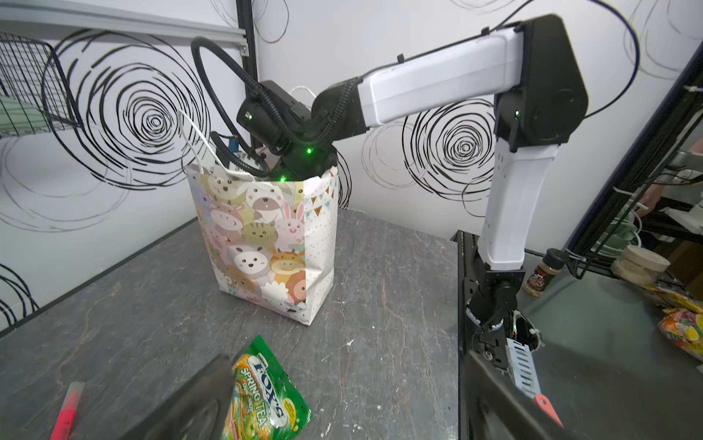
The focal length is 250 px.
In gripper terms, how much left/right and up/down until the tool tip points at the green-yellow packet seen at (266, 395) (metres)?
Answer:
left: 0.109; down: 0.251
How far from the camera would you say the green-yellow packet seen at (266, 395) is (metres)?
Answer:
0.326
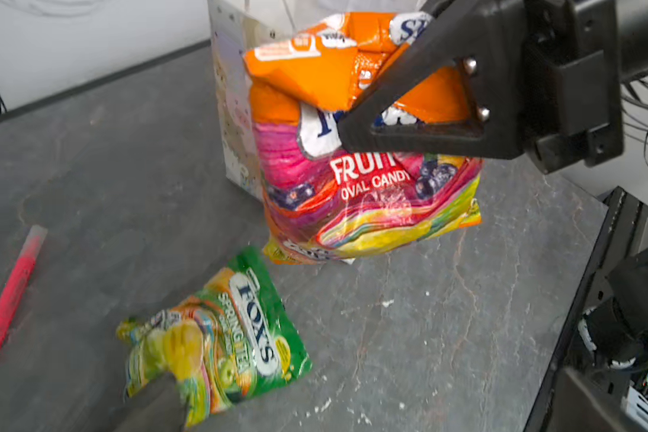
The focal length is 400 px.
How far from the camera would you say the paper bag seen at (230, 77) is (metres)?
Answer:
0.385
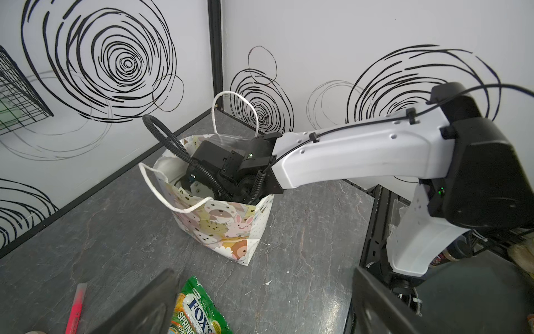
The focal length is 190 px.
How far from the camera would you say the green packet seen at (199, 306) is (metres)?
Answer:
0.373
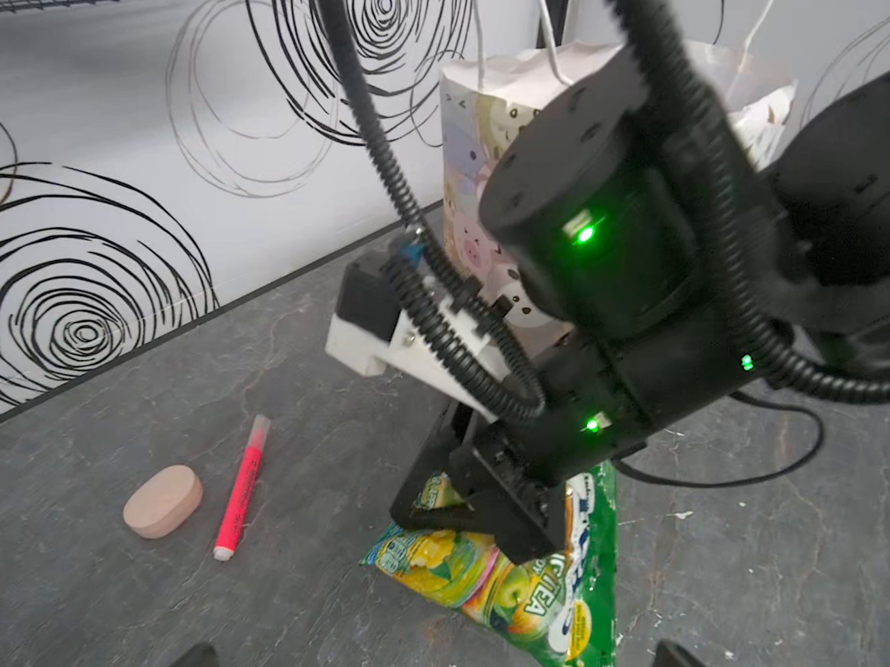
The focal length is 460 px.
How far from the camera would you say the red marker pen seen at (241, 489) is (metres)?
Answer:
0.397
